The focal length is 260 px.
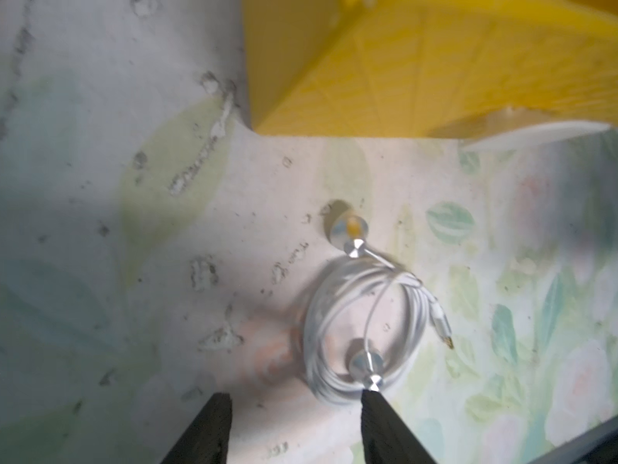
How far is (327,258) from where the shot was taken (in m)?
0.108

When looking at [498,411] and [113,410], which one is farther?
[498,411]

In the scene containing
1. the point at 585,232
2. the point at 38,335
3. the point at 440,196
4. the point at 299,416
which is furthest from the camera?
the point at 585,232

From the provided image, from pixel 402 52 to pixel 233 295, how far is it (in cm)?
8.1

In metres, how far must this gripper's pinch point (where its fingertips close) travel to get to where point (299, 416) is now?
0.023

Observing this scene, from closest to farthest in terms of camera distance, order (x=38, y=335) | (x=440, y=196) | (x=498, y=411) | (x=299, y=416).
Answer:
(x=38, y=335) → (x=299, y=416) → (x=440, y=196) → (x=498, y=411)

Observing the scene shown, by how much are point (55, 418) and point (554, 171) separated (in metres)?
0.267

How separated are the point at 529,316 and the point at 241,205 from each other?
7.87 inches

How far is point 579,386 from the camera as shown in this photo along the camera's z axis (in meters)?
0.220

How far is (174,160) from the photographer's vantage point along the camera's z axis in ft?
0.271

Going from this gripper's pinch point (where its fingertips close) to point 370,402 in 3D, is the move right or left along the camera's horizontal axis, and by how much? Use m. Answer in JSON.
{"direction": "right", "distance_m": 0.025}

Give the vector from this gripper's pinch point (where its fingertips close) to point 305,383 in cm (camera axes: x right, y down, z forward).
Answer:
(0.3, 0.4, 1.6)

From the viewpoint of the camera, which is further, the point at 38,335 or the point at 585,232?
the point at 585,232

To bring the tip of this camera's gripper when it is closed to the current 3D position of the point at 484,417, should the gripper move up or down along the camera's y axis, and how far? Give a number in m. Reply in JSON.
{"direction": "down", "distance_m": 0.055}

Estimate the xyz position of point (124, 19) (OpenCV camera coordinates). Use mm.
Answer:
(-53, -57, 75)

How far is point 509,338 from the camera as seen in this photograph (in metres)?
0.170

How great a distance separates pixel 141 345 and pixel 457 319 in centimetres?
15.4

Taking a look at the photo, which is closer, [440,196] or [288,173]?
[288,173]

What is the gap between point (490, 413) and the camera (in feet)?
0.555

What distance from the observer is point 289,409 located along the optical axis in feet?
0.344

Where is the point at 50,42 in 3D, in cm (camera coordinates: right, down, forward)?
(-6.9, -4.7, 6.9)

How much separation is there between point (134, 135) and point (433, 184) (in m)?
0.125

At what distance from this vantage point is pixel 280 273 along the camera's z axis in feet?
0.328

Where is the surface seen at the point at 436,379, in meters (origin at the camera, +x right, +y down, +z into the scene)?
(0.070, 0.077, 0.143)

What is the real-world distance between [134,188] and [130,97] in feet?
0.082

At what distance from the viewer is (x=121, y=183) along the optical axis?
0.077m

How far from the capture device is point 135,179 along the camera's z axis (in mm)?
78
